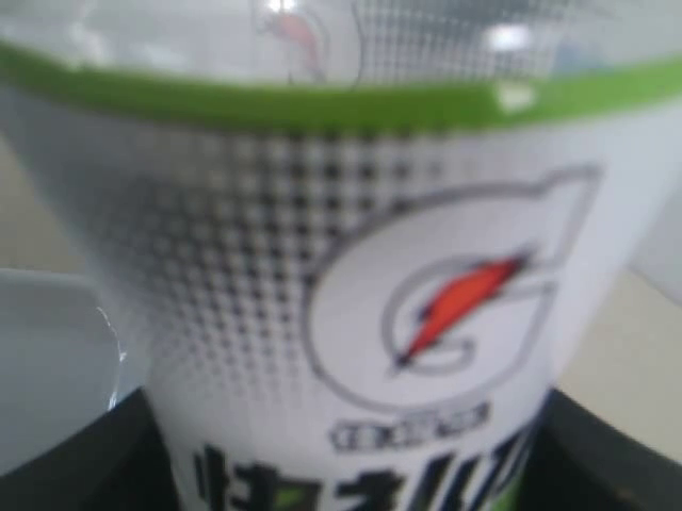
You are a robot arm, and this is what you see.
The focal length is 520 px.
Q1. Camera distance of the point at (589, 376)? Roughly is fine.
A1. The camera is 10 in from the point at (589, 376).

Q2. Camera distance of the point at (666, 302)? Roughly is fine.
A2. The camera is 13 in from the point at (666, 302).

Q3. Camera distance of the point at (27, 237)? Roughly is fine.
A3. The camera is 9 in from the point at (27, 237).

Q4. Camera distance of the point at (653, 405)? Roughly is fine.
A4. The camera is 10 in from the point at (653, 405).

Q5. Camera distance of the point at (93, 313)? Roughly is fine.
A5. The camera is 8 in from the point at (93, 313).

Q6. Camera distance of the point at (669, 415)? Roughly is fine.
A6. The camera is 10 in from the point at (669, 415).

